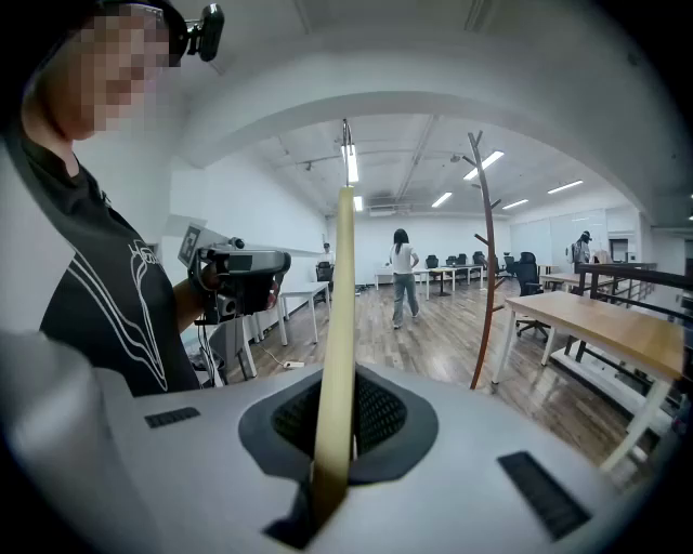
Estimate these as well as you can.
In the comparison between the surface at <342, 135> and the surface at <460, 225>, the closer to the camera is the surface at <342, 135>.
Of the surface at <321, 188> and the surface at <364, 141>, the camera is closer to the surface at <364, 141>.
The camera sees the surface at <288, 282> at a depth of three hundred twenty-eight centimetres.
From the viewpoint of this photo, the surface at <396, 263> is two hundred seventy centimetres away.
The estimated depth of the surface at <292, 368> from the camera is one hundred fifty-six centimetres.
The actual distance between the surface at <288, 282> and the surface at <292, 368> is close to two hundred two centimetres.
Taking depth into account, the surface at <460, 225> and the surface at <321, 188> are five hundred thirty-nine centimetres apart.
